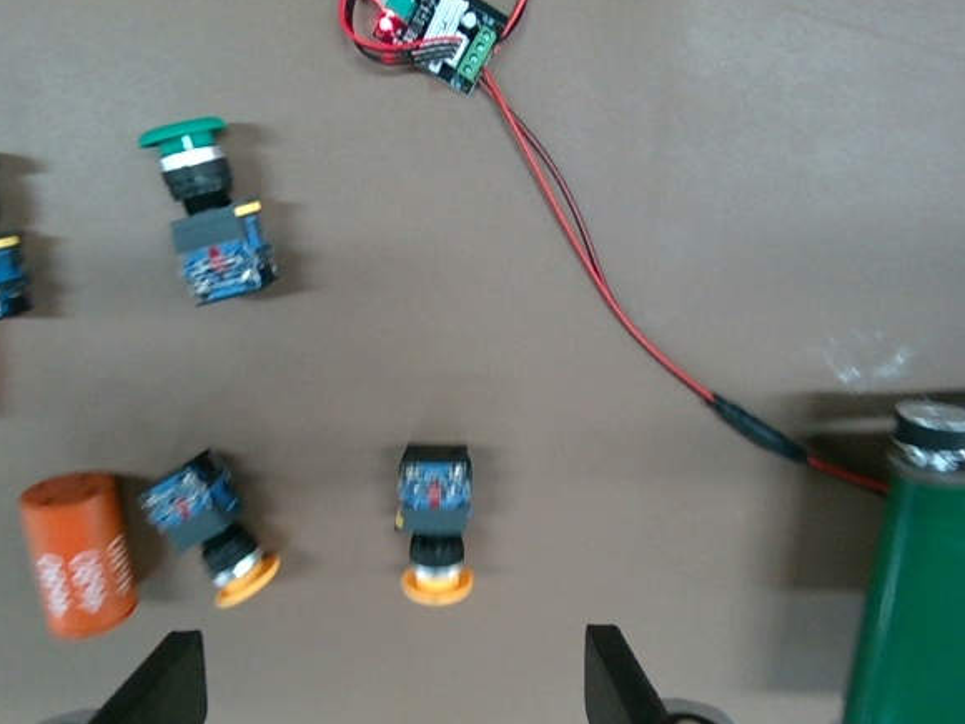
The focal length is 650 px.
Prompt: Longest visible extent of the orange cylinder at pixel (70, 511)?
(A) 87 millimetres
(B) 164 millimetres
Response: A

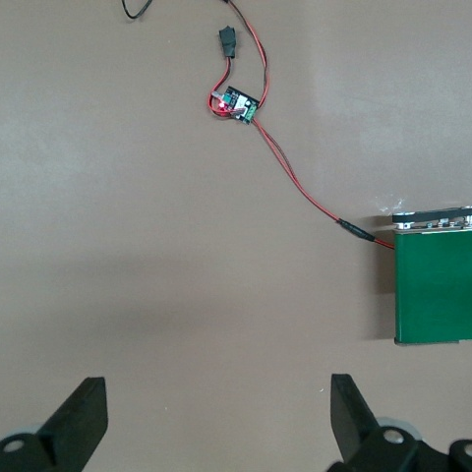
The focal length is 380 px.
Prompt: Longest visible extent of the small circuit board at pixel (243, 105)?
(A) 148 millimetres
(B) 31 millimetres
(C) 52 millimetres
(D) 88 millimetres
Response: C

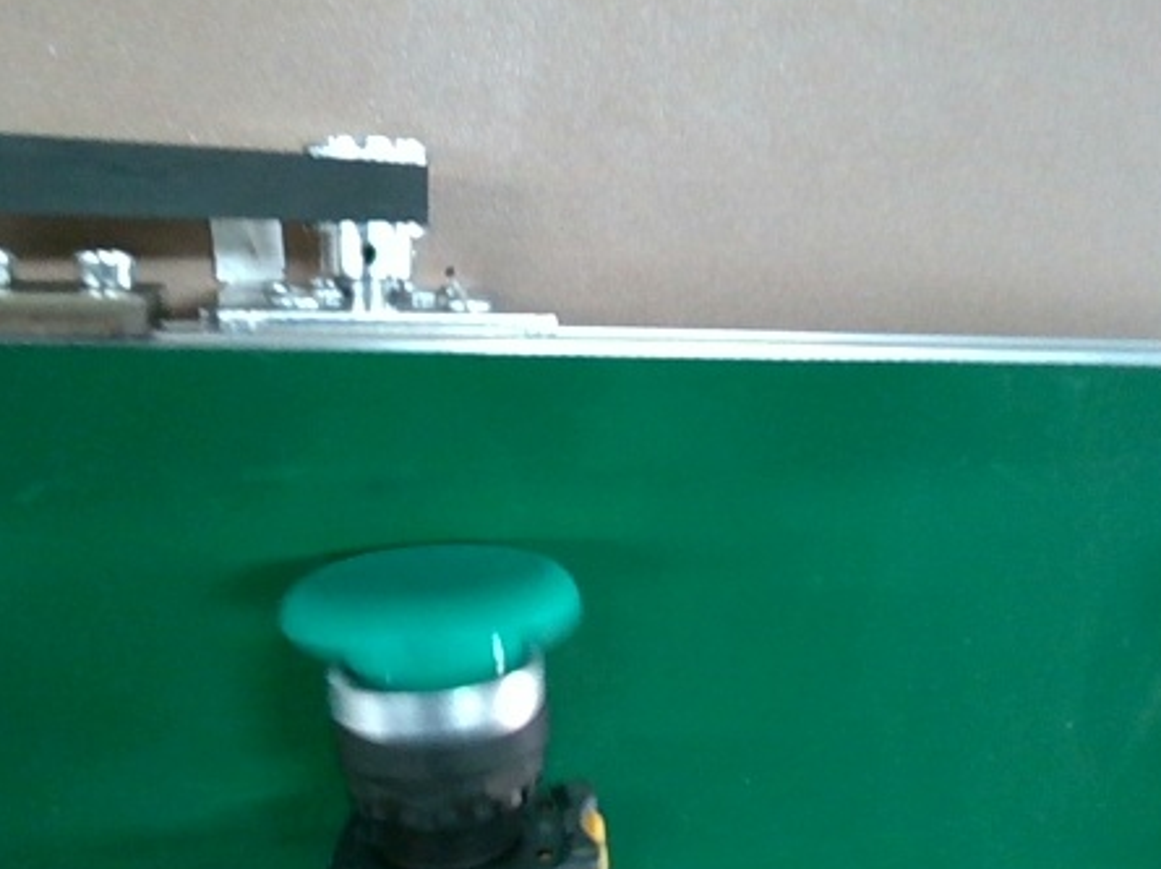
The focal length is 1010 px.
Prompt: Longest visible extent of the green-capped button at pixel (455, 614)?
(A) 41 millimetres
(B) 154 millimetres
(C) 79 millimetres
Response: A

